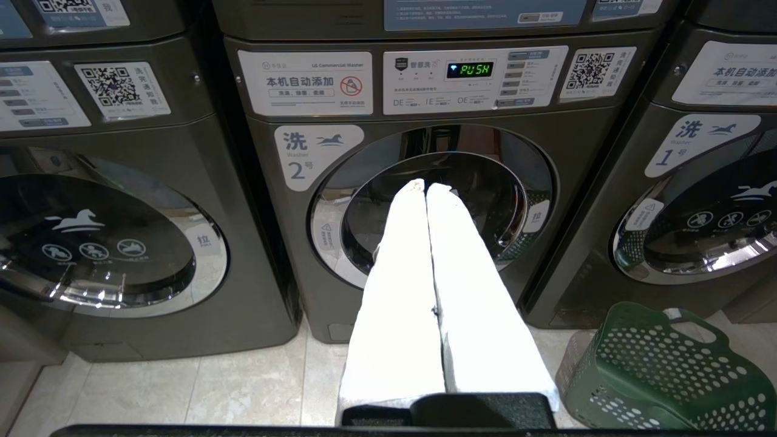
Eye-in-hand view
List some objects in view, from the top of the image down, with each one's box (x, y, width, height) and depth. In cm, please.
dark gray washing machine: [215, 1, 445, 341]; 64.0 cm
dark gray washing machine: [521, 19, 256, 309]; 91.0 cm
dark gray washing machine: [0, 30, 300, 331]; 81.4 cm
green plastic laundry basket: [562, 302, 215, 129]; 118.6 cm

